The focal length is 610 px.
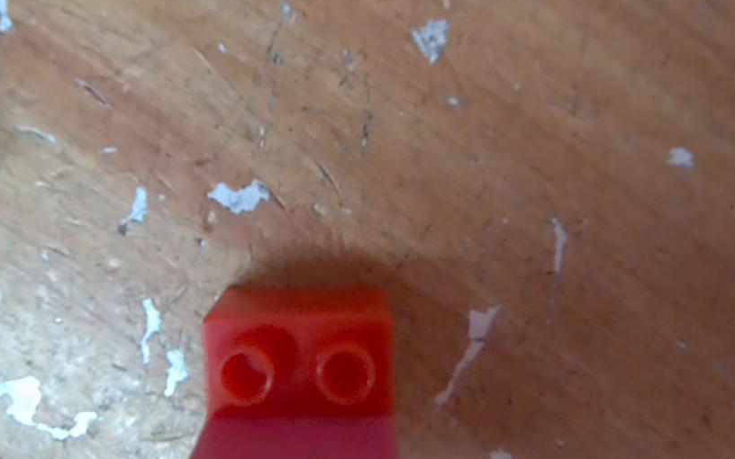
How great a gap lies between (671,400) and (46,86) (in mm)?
133

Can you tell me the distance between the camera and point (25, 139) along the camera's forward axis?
0.112 metres

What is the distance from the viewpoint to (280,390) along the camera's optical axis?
0.098m

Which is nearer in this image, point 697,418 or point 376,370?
point 376,370

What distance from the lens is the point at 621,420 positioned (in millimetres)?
124

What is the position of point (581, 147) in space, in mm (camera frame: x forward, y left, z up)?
(117, -39, 14)

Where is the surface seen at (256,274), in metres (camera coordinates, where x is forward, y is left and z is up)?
(0.117, 0.022, -0.008)

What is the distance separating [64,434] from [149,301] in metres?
0.033

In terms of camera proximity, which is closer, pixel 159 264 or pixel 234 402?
pixel 234 402

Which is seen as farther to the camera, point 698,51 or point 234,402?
point 698,51

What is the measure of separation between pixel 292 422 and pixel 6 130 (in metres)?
0.075

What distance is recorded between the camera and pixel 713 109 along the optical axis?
0.117 m

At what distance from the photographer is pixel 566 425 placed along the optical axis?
0.123 meters

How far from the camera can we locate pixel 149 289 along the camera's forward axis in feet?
0.381

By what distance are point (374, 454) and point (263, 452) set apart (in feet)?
0.054

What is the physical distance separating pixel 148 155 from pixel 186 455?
5.7 centimetres

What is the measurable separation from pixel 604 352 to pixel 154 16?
0.342ft

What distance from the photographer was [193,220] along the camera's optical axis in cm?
11.5

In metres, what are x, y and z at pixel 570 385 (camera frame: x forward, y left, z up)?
(0.122, -0.039, -0.029)

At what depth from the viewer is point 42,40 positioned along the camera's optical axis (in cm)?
10.9

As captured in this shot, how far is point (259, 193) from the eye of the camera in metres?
0.115
